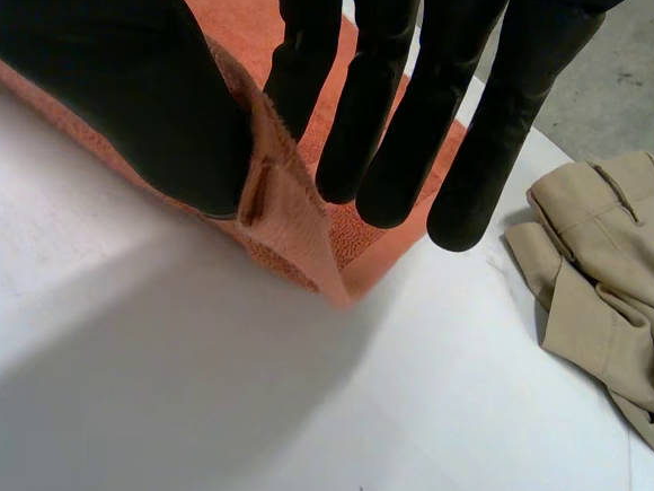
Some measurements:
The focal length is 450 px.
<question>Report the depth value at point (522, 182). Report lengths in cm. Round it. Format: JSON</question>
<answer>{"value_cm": 42}</answer>
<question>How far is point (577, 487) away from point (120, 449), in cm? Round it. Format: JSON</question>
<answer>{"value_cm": 20}</answer>
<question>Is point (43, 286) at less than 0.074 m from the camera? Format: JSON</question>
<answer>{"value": false}</answer>
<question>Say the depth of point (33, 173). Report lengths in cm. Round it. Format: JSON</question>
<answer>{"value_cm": 16}</answer>
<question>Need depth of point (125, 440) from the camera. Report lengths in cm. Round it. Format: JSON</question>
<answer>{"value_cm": 13}</answer>
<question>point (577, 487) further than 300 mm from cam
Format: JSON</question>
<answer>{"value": false}</answer>
